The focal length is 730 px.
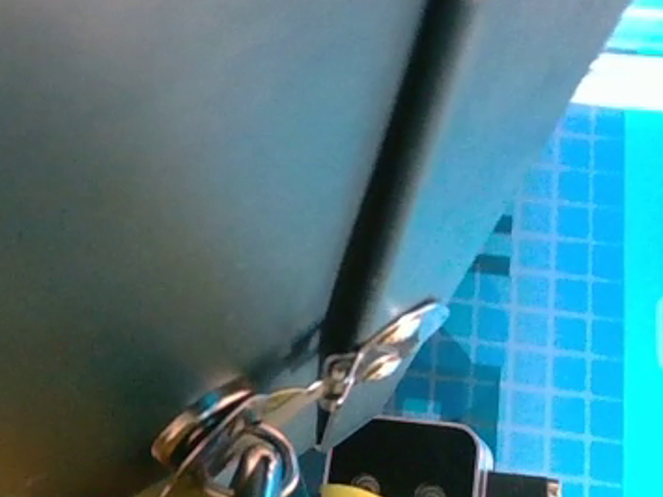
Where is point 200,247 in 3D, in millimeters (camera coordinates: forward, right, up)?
(60, -11, 0)

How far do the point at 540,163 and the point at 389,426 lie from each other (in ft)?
1.963

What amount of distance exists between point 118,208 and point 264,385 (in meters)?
0.047

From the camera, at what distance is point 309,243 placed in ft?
0.243

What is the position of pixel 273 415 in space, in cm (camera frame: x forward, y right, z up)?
(8.6, -0.7, -2.0)

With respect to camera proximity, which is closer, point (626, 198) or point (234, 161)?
point (234, 161)

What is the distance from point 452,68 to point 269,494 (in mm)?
43

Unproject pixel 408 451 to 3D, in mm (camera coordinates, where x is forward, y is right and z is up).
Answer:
(203, 21, -56)

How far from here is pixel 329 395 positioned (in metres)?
0.097

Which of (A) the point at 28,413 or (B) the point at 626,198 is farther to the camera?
(B) the point at 626,198

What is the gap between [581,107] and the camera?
77.8 cm

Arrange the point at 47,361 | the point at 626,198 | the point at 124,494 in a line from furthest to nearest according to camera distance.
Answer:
the point at 626,198
the point at 124,494
the point at 47,361

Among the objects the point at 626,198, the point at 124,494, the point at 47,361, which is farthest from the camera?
the point at 626,198

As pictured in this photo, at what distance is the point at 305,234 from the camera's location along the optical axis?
72 mm

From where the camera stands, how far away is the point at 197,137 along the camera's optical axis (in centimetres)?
5.0

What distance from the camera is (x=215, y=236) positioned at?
0.197ft

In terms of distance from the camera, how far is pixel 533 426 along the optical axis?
0.671 meters

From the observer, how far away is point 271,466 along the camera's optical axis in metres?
0.072

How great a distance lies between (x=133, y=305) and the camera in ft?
0.190

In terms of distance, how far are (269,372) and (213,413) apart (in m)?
0.011

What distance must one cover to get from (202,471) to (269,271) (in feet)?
0.079

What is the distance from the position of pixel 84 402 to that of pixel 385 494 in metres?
0.151

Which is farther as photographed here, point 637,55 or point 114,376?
point 637,55
